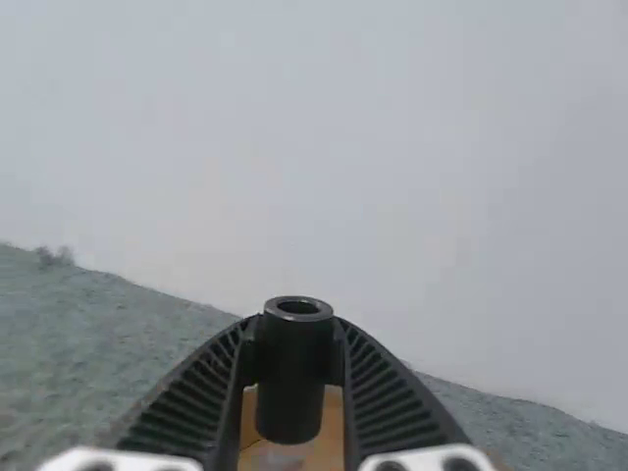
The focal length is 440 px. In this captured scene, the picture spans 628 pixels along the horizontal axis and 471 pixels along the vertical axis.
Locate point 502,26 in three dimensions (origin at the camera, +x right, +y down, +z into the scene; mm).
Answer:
(129, -152, 322)

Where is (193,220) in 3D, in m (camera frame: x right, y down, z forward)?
(-0.121, -0.015, 0.411)

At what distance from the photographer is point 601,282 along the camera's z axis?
1.101 feet

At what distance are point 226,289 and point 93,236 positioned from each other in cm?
14.8

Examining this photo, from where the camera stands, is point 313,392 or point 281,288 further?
point 281,288

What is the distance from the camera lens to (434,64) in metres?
0.337

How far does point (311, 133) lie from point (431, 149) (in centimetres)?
9.8

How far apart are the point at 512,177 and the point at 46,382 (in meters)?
0.349

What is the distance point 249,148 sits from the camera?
0.384 meters

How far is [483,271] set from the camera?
1.168ft

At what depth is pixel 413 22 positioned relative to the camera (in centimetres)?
33.5

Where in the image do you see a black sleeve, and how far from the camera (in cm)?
(294, 369), 11.0 cm

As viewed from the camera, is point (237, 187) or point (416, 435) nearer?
point (416, 435)

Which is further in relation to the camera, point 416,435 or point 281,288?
point 281,288

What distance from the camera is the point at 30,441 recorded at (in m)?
0.228

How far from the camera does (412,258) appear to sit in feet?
1.206

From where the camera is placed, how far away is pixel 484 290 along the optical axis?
1.177 feet

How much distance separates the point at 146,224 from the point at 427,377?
294 mm
